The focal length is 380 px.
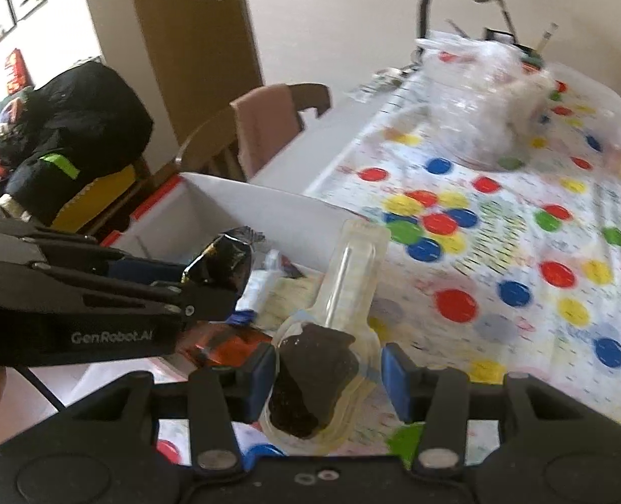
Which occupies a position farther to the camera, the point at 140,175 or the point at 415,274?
the point at 140,175

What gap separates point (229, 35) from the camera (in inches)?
89.17

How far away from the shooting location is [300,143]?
2.271ft

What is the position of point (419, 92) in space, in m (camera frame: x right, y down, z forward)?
(0.239, -0.356, 0.759)

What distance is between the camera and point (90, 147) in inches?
58.14

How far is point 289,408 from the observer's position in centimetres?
13.2

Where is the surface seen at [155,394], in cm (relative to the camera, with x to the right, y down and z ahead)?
(-3.9, 3.5, 8.2)

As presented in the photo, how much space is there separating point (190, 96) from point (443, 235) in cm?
216.8

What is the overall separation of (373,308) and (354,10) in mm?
917

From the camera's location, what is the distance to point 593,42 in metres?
0.635

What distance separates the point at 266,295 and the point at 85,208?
163.8cm

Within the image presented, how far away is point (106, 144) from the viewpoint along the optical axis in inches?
60.76

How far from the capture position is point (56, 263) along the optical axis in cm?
18.0

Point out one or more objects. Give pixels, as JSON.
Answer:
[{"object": "clear-wrapped dark lollipop", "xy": [318, 375]}]

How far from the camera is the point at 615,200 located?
0.456m

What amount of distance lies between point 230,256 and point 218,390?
140 millimetres

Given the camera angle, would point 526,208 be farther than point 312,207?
Yes

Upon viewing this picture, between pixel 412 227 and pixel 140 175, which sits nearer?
pixel 412 227
